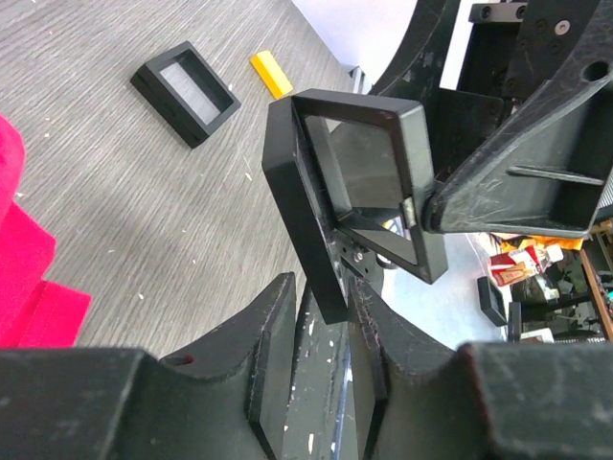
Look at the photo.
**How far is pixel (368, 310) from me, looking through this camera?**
Approx. 4.0 in

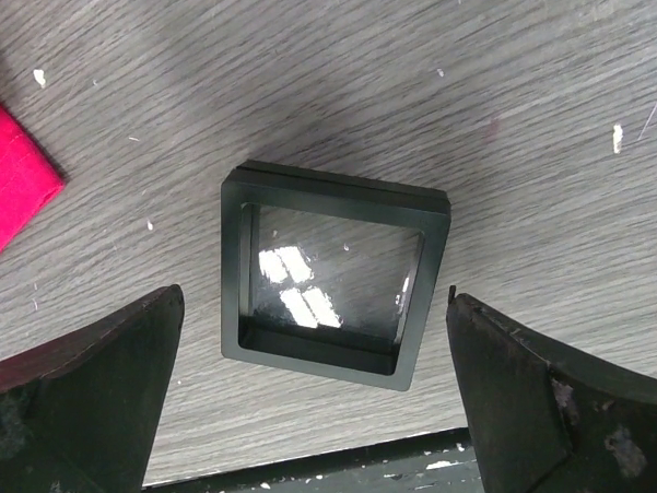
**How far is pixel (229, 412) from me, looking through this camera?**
Approx. 8.5 in

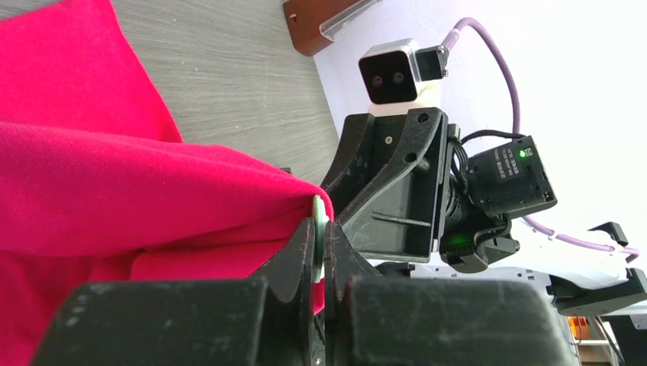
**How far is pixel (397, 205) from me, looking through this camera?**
Approx. 8.0 in

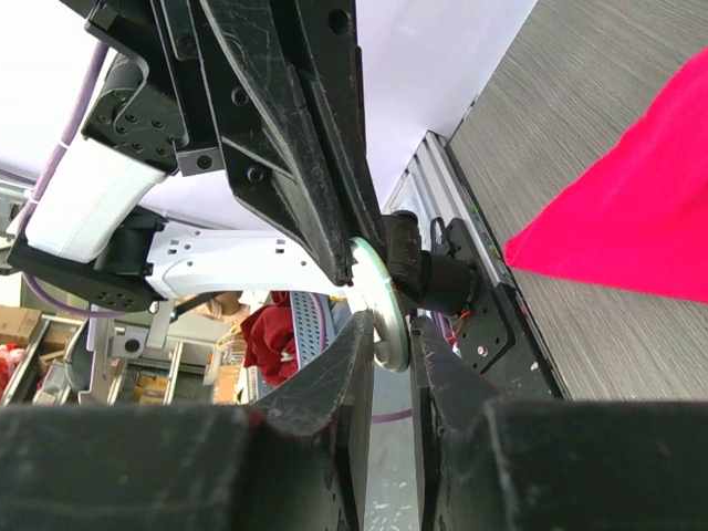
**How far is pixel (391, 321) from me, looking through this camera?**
Approx. 5.2 in

